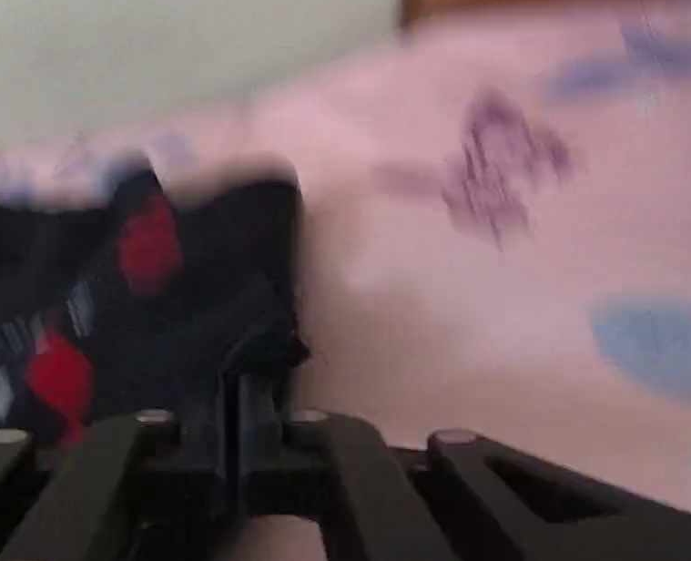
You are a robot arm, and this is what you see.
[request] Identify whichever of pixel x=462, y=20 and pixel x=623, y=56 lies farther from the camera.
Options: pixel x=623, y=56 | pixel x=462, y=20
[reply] pixel x=462, y=20
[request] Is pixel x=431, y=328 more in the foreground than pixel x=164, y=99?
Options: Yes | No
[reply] Yes
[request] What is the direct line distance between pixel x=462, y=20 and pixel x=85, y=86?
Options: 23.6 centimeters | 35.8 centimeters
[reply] 23.6 centimeters
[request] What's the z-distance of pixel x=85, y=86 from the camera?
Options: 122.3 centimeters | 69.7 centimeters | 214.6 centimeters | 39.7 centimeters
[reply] 39.7 centimeters
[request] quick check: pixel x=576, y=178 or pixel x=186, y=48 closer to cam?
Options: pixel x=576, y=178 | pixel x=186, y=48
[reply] pixel x=576, y=178
